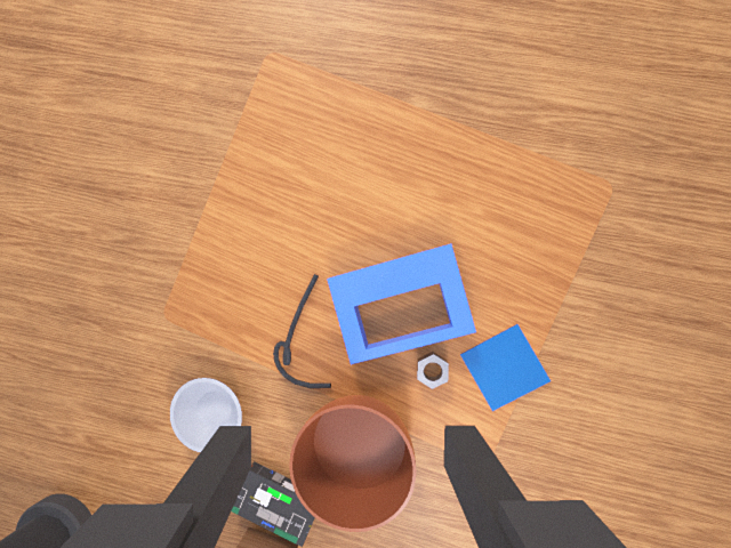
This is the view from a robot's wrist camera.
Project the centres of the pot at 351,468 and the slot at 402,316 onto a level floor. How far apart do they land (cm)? 15.3 centimetres
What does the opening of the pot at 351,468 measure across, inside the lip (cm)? 11.8 centimetres
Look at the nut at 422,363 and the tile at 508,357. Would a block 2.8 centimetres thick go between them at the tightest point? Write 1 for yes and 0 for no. 0
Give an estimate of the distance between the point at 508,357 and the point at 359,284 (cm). 17.9 centimetres
